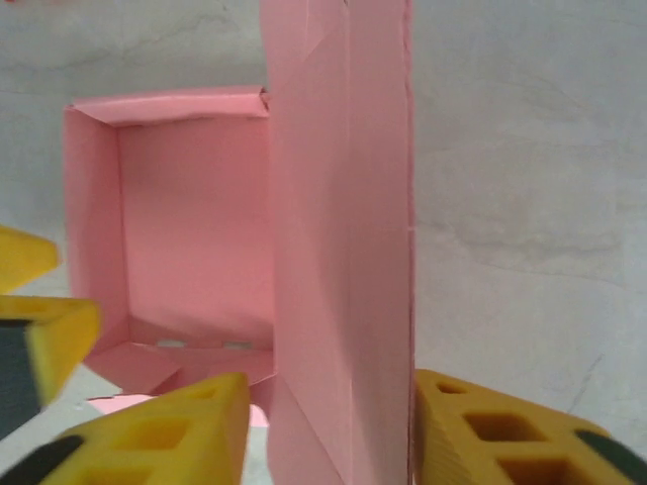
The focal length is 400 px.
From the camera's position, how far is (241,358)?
0.252m

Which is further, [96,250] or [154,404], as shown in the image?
[96,250]

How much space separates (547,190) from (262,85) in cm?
17.9

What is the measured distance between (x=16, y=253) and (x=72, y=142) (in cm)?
6.8

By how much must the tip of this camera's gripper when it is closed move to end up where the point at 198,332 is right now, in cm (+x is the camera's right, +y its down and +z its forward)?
(-8.0, 2.3, 16.6)

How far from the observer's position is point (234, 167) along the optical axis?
245mm

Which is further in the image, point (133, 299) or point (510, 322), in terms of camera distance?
point (133, 299)

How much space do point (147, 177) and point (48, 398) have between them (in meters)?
0.147

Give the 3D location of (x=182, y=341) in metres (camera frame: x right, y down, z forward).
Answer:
(-0.090, 0.064, 0.261)

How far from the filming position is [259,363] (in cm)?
24.2

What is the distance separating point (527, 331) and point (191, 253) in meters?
0.213

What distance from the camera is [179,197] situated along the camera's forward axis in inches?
9.86

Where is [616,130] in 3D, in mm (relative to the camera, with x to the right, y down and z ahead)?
(168, -64, 222)

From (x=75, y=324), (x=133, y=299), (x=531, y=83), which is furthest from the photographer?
(x=133, y=299)

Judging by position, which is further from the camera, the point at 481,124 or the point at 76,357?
the point at 481,124

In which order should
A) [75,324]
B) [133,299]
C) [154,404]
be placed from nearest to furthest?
[154,404]
[75,324]
[133,299]

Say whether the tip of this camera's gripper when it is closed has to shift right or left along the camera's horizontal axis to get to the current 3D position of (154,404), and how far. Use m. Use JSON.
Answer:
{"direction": "left", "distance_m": 0.033}

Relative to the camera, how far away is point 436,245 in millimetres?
238

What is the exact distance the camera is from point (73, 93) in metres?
0.250

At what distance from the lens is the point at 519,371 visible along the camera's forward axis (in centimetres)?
24.2

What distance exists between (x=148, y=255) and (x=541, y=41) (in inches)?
10.52

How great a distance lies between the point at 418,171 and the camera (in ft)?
0.769

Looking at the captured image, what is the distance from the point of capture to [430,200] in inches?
9.29

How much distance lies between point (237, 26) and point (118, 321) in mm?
198

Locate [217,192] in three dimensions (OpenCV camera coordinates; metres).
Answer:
(-0.063, -0.032, 0.248)

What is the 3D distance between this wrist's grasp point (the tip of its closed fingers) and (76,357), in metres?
0.117

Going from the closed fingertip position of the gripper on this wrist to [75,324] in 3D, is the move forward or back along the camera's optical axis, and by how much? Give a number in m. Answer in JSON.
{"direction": "forward", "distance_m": 0.061}
